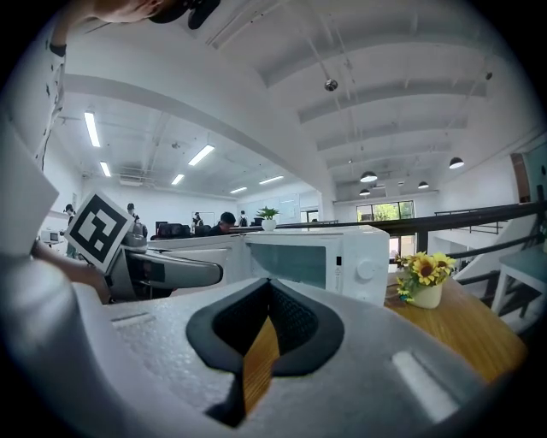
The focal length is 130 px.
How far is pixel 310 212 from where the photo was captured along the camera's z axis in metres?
5.134

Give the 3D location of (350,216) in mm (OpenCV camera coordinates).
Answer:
(3445, -17, 5116)

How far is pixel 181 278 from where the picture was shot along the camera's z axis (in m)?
0.105

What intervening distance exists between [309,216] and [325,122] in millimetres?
3358

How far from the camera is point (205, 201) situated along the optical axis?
5780mm

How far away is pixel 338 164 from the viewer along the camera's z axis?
4.340 m

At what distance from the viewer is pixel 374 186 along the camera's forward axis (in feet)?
15.104

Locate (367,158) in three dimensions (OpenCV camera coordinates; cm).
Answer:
(339.7, -208.5, 376.4)

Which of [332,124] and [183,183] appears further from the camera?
[183,183]

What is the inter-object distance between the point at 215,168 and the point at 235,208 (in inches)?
82.64

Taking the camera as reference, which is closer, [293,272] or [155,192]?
[293,272]

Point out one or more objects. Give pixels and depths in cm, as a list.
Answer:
- white microwave (315, 262): 56.8 cm

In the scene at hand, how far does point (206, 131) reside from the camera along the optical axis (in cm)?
277.1

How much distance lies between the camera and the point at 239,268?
440mm

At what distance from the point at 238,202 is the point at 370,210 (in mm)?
5981

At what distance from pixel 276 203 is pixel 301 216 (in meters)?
1.210

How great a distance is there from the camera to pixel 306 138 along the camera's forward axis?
3.192 metres

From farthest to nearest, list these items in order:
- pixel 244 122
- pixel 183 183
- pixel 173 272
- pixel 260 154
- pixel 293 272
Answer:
pixel 183 183, pixel 260 154, pixel 244 122, pixel 293 272, pixel 173 272
